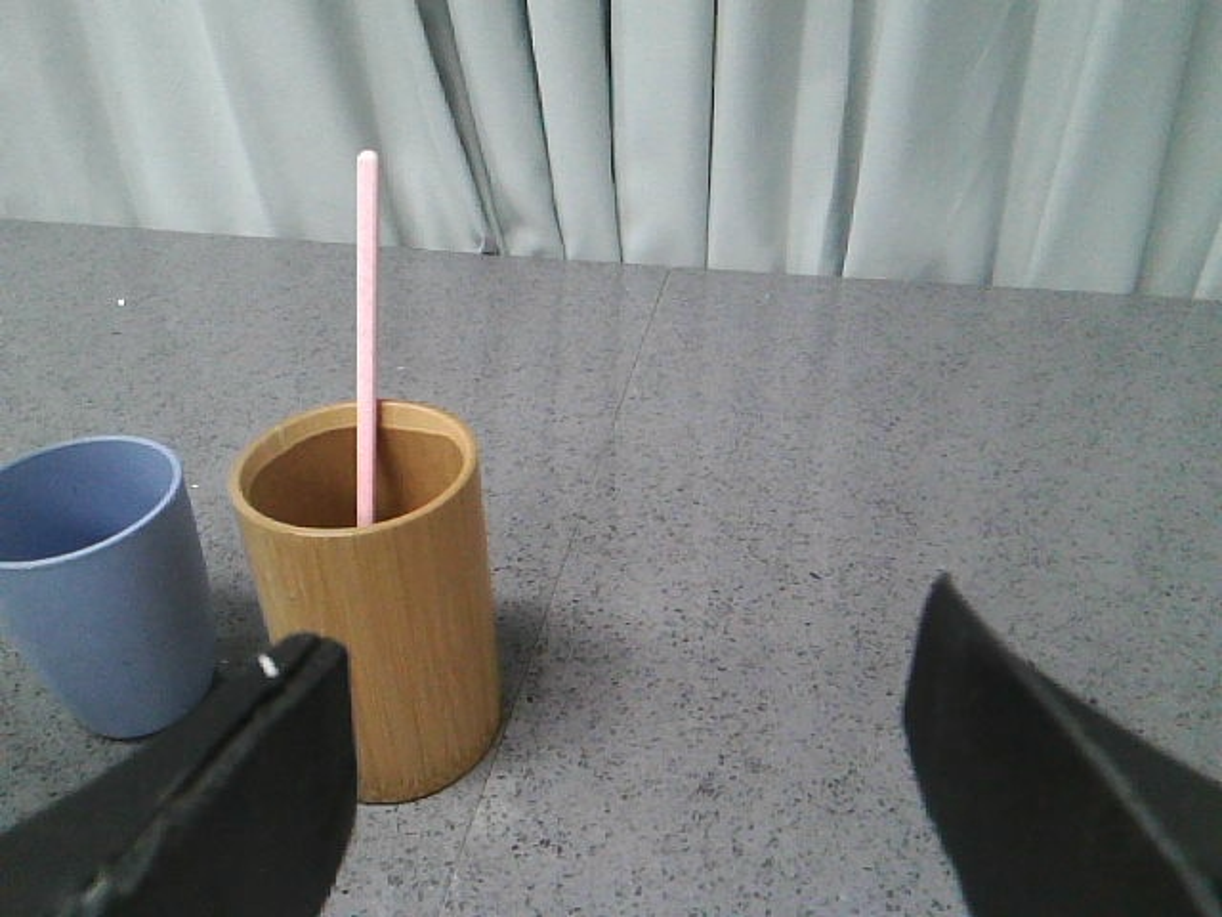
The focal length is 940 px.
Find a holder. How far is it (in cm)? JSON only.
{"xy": [375, 631], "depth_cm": 31.1}
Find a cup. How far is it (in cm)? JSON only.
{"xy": [100, 583], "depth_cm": 33.1}
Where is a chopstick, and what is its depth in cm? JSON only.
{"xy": [367, 323], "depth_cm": 33.2}
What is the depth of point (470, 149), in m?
0.754
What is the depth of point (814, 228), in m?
0.742
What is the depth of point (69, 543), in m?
0.385
